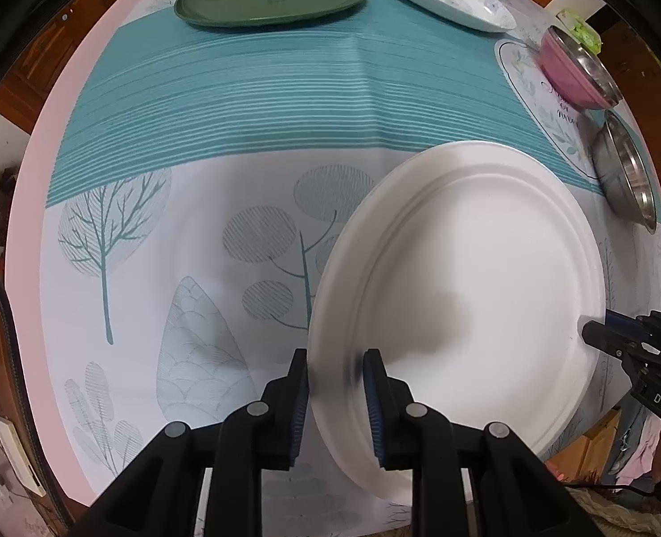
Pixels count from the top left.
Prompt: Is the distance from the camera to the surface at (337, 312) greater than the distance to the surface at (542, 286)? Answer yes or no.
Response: No

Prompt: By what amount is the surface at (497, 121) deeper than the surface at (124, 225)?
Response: 4.2 cm

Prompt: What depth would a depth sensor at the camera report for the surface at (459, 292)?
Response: 14.7 cm

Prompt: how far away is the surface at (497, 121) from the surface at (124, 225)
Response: 28.5 cm

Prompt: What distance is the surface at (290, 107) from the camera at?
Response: 15.2 cm

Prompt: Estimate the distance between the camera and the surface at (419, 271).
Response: 14.3 cm

